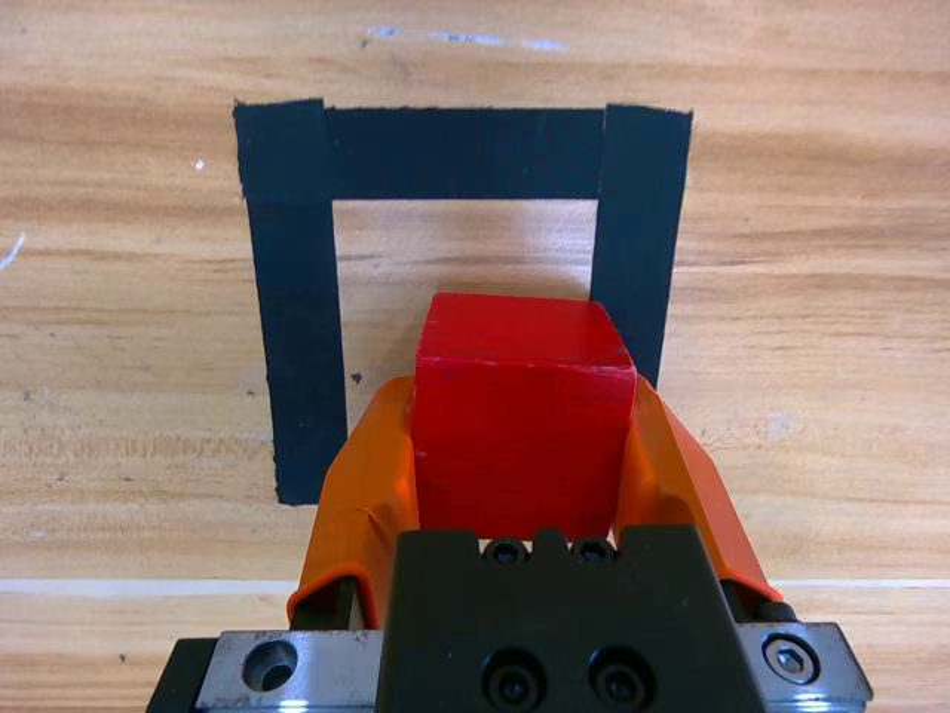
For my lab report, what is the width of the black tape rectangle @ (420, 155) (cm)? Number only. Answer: 1.9
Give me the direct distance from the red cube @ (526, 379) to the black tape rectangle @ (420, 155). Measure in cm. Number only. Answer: 6.2
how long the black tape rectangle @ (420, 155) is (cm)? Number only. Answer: 6.1
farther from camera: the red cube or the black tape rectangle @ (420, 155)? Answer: black tape rectangle
